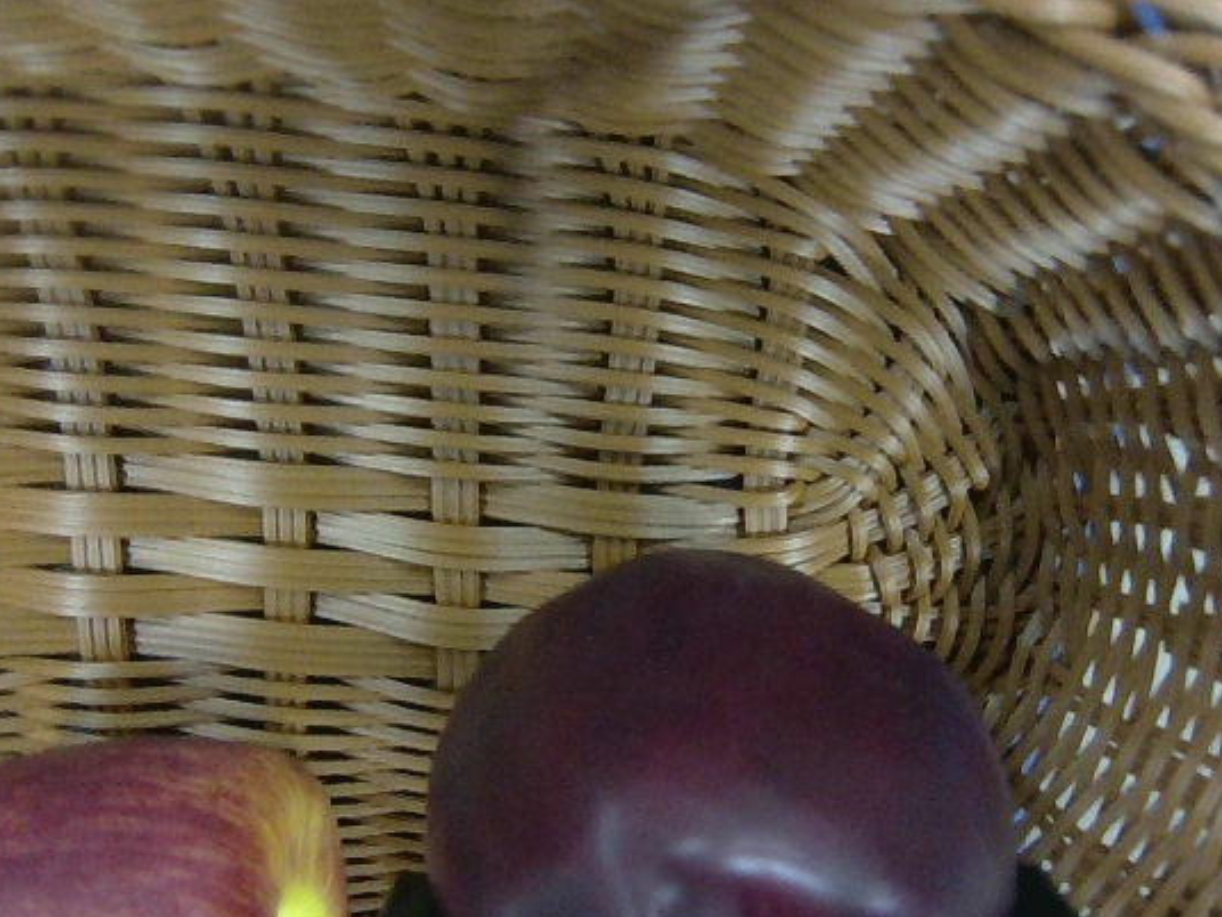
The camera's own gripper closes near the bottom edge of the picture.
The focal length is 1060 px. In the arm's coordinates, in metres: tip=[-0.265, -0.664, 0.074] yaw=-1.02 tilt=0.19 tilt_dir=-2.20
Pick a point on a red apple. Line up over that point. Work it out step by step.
Red apple: pixel (110, 915)
Going straight down, the gripper lands at: (669, 715)
Error right in the image ≈ -0.088 m
Error up in the image ≈ 0.005 m, ignoring height (the point only appears below the landing spot because of the viewpoint)
Image right, in the arm's axes = (cos(yaw), sin(yaw)) = (cos(-1.02), sin(-1.02)) = (0.523, -0.852)
Image up, in the arm's axes = (-sin(yaw), cos(yaw)) = (0.852, 0.523)
Move = error right × image right + error up × image up = -0.088 × (0.523, -0.852) + 0.005 × (0.852, 0.523) = (-0.042, 0.078) m
Goal = tip + move = (-0.265, -0.664) + (-0.042, 0.078) = (-0.307, -0.586) m
Length of the move = √((-0.042)² + 0.078²) = 0.089 m
Lined up to begin with (within 0.02 m)? 0.089 ≥ 0.02, so no
